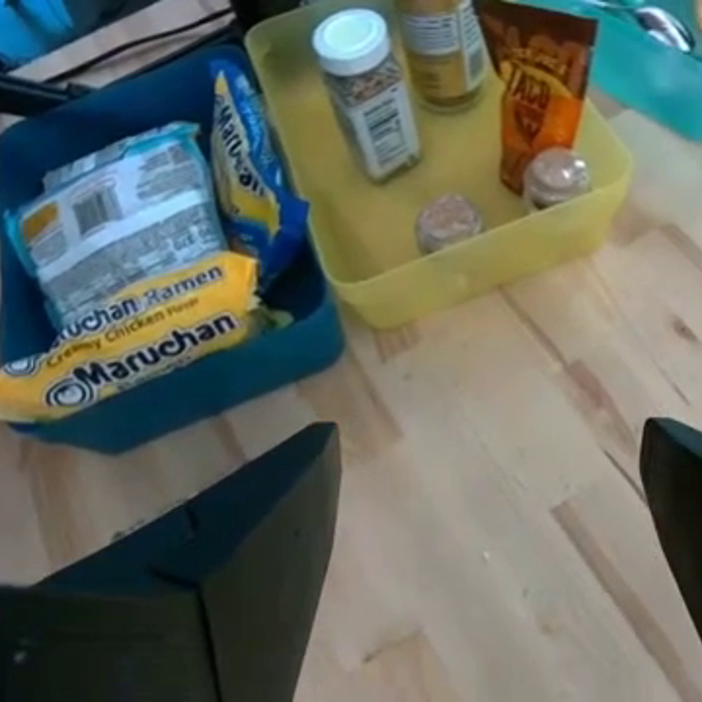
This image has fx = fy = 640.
To swap the orange packet located at (541, 39) and the white-capped jar located at (363, 77), which way should someone at the camera slide the white-capped jar located at (363, 77), right or left? right
If the goal is to get the orange packet located at (541, 39) farther from the photo's vertical midline, should I tap its right or left side? left
Judged from the camera's view, is the sentence 'the white-capped jar located at (363, 77) is not on the gripper's left' false or true? false
